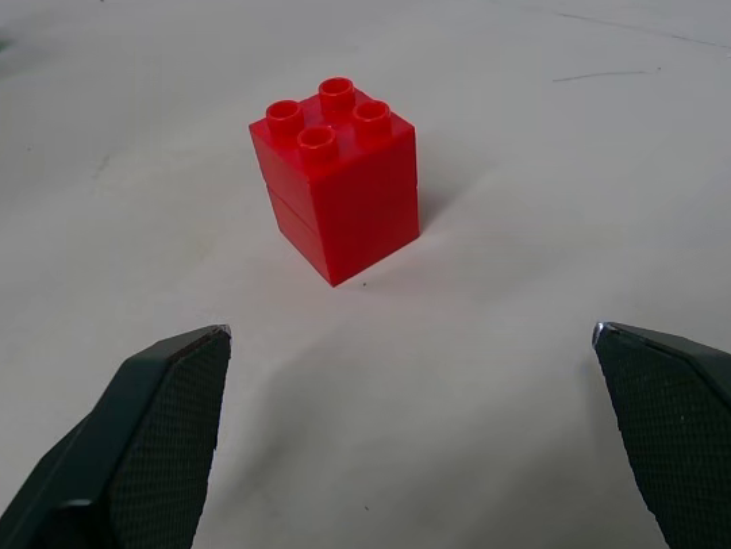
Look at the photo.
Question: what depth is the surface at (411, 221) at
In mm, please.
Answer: 144mm

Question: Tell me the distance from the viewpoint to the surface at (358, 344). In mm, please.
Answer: 127mm

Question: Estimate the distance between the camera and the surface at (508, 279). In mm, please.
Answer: 135mm

